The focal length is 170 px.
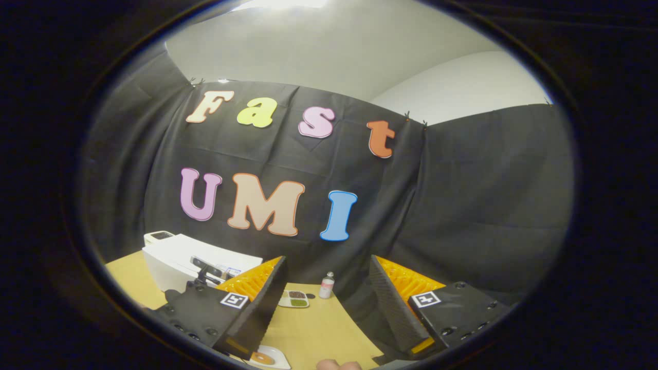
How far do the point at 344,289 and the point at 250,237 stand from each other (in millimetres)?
681

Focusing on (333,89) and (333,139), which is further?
(333,89)

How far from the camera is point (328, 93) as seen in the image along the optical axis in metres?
0.913

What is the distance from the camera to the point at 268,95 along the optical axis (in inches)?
31.83

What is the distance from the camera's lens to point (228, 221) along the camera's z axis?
2.391ft

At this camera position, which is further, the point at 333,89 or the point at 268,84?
the point at 333,89

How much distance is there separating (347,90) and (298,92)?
1.771 metres

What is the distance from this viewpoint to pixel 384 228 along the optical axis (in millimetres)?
943

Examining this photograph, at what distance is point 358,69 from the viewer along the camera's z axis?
161.5 centimetres

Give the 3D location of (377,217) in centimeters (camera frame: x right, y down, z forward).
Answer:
(27.9, 19.3, 91.3)

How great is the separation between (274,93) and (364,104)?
0.597 metres

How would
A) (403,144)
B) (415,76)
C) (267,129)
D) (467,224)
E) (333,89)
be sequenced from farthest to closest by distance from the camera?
(333,89)
(415,76)
(403,144)
(267,129)
(467,224)

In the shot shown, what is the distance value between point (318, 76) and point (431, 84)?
156.4 centimetres

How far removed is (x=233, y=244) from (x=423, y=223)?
1060mm

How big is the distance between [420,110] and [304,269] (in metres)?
1.798

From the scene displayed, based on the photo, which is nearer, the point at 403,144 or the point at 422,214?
the point at 422,214

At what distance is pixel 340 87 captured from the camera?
211.5 centimetres

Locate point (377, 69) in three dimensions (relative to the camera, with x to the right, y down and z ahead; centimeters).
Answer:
(63.0, -177.2, 154.6)

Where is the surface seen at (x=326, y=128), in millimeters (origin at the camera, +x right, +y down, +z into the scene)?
(-17, -387, 885)

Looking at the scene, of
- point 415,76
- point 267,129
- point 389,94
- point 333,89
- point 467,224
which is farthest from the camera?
point 333,89

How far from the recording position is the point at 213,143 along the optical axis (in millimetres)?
716

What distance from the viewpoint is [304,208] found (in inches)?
33.01

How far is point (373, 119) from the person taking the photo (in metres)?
0.953
